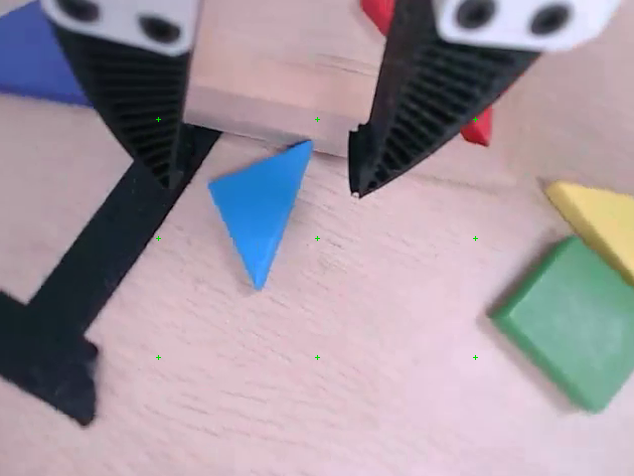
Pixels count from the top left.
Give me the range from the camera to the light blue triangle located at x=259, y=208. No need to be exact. roughly 13 centimetres
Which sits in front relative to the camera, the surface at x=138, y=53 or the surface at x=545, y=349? the surface at x=138, y=53
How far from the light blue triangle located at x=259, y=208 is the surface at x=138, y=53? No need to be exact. roughly 6 centimetres
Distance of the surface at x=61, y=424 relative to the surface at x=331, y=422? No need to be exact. roughly 7 centimetres
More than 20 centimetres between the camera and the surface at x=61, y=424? no
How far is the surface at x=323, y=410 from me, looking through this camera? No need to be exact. roughly 13 centimetres
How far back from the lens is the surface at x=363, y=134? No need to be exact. roughly 12 centimetres
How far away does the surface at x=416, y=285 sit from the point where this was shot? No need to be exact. roughly 14 centimetres
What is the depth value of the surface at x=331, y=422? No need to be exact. roughly 12 centimetres
